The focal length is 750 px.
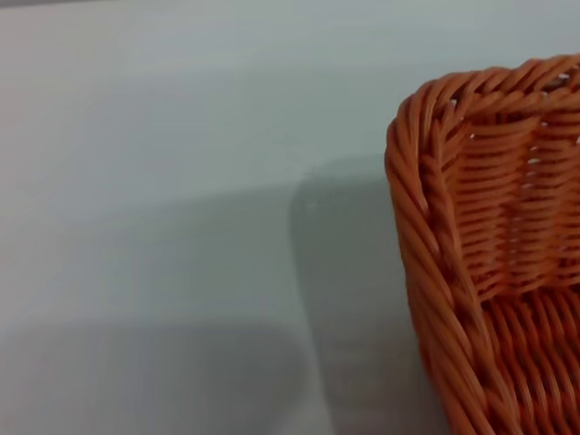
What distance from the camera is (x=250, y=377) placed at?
27.0 cm

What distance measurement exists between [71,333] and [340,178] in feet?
0.416

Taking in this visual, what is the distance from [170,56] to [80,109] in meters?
0.049

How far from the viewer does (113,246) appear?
0.955 ft

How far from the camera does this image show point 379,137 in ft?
1.113

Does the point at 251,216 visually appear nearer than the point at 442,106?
No

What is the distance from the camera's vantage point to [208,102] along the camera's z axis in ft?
1.097

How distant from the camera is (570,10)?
1.321ft

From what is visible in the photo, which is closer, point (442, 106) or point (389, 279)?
point (442, 106)

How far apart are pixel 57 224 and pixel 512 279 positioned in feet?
0.575

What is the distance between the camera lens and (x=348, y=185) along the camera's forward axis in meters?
0.323

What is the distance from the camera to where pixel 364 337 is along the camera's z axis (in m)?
0.286

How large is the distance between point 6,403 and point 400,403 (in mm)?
136

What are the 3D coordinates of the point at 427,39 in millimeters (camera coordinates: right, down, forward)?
(68, -88, 375)

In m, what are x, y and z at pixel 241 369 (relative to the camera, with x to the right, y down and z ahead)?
(-0.017, 0.055, 0.271)

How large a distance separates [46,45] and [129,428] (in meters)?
0.176

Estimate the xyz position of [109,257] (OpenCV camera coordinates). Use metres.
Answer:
(-0.068, 0.015, 0.288)

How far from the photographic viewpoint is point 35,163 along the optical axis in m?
0.305

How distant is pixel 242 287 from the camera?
0.289 metres

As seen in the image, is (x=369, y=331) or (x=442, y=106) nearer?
(x=442, y=106)

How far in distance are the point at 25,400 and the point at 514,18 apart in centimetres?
29.5
